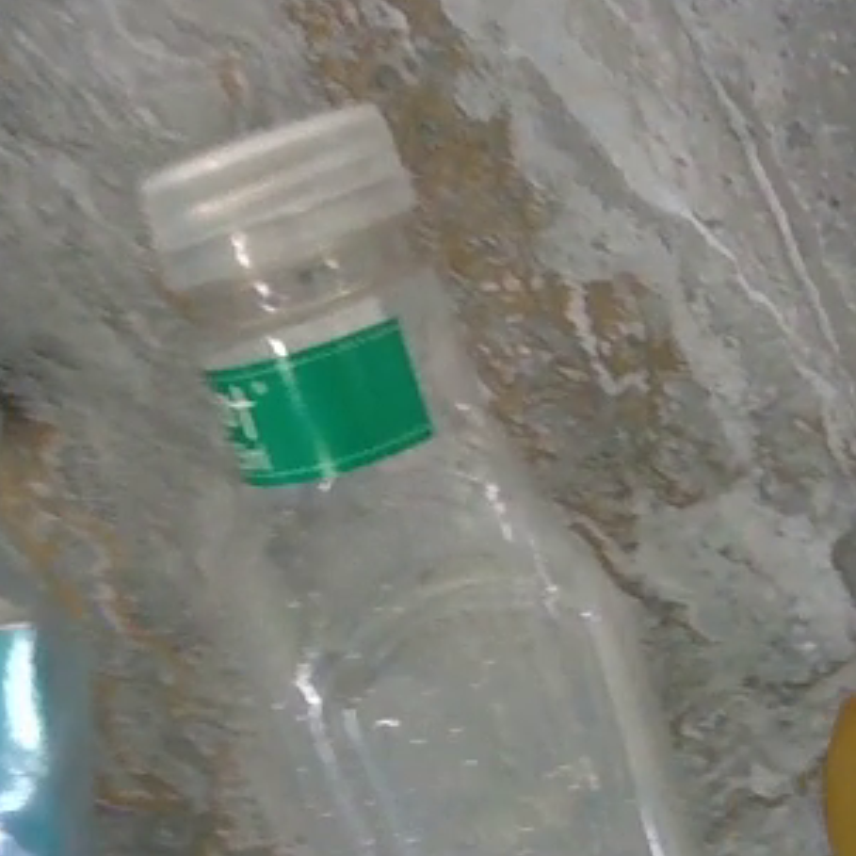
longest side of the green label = 30 mm
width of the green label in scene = 18 mm
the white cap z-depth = 153 mm
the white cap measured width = 19 mm
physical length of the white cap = 37 mm
